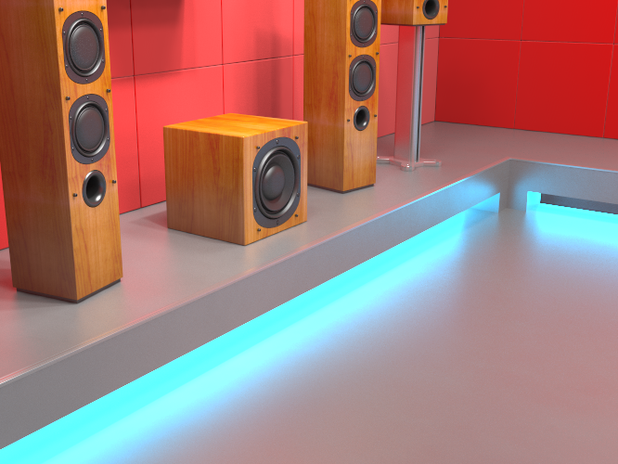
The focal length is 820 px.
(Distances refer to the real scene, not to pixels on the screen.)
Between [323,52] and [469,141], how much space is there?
1.45m

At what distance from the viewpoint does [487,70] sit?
4.82 m

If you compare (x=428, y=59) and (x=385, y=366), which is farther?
(x=428, y=59)

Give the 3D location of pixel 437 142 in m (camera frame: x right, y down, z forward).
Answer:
(0.68, -0.48, 4.42)

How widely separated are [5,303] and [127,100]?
1.04 meters

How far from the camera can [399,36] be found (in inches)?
148

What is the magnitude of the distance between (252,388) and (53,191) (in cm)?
76

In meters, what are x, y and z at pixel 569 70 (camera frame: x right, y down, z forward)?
(1.42, -0.88, 4.56)

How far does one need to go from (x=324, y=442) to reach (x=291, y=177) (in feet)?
3.56

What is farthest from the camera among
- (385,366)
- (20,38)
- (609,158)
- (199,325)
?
(609,158)

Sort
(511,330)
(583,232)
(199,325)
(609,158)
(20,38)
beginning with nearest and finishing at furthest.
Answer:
(20,38) < (199,325) < (511,330) < (583,232) < (609,158)

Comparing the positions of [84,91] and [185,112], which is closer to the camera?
[84,91]

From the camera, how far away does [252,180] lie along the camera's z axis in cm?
265

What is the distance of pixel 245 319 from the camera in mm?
2444

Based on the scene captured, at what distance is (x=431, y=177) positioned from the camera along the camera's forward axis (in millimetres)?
3629

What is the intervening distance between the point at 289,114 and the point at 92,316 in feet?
6.35

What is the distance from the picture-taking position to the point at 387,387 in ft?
7.51

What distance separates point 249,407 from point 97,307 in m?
0.48

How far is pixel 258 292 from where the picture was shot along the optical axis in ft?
8.12

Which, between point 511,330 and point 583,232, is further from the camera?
point 583,232

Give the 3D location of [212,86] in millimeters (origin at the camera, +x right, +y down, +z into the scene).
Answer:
(-392, -591, 3333)

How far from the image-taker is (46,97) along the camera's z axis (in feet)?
6.68

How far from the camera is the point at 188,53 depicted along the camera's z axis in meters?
3.18
